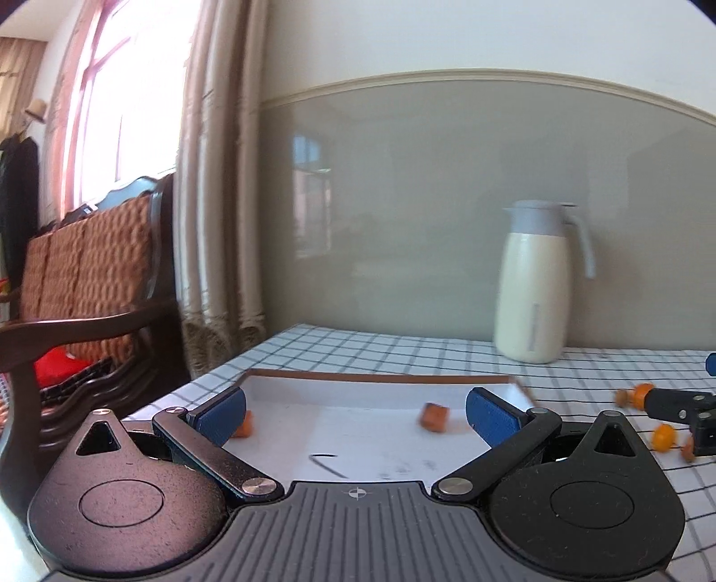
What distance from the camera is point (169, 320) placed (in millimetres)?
735

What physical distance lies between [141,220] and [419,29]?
85.0 cm

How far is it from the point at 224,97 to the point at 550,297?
2.583ft

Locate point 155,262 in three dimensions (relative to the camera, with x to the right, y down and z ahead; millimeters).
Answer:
(-515, -118, 735)

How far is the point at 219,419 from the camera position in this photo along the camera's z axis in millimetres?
107

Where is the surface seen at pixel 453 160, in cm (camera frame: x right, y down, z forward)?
(19.4, -29.9, 60.6)

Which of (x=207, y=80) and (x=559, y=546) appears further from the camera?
(x=207, y=80)

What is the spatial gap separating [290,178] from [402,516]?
77.9cm

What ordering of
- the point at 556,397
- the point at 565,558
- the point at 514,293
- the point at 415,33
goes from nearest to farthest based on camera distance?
the point at 565,558 < the point at 556,397 < the point at 514,293 < the point at 415,33

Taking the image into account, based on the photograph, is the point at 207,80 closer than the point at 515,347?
No

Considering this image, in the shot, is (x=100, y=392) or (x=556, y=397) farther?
(x=100, y=392)

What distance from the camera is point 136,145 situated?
1.04m

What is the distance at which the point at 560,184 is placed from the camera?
0.54 metres

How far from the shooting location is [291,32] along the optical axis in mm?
661

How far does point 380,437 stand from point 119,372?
26.97 inches

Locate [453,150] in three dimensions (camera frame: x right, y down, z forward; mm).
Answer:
(194, -320, 602)

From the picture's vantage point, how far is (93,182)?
1.23 meters

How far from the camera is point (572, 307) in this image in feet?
1.90

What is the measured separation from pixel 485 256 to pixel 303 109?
53.7cm

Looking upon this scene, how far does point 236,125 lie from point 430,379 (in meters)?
0.68

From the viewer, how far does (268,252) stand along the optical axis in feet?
2.58

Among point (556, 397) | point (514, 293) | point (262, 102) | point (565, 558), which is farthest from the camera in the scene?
point (262, 102)

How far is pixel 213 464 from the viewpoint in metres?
0.07
